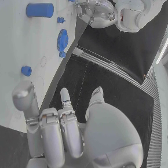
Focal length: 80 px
Is the surface at (107, 68) set back farther from the camera than the blue gear @ (62, 42)? (Y/N)
Answer: Y
How far away does the surface at (149, 137) sit from the point where this was shot (cm)?
Answer: I'd estimate 67.0 centimetres.
How far away from the viewer does the surface at (146, 147) sit (cm)?
Answer: About 62.2 centimetres.
Distance between the blue gear @ (62, 42) and the surface at (149, 137) please
Measure in cm.
Answer: 119.2 centimetres or so.
What's the as-the-crow-flies distance from the surface at (107, 68) to the surface at (70, 92) (cm)?
Answer: Looks like 53.3 centimetres.
Tell which is farther away: the surface at (105, 73) or the surface at (70, 92).
Answer: Looks like the surface at (105, 73).
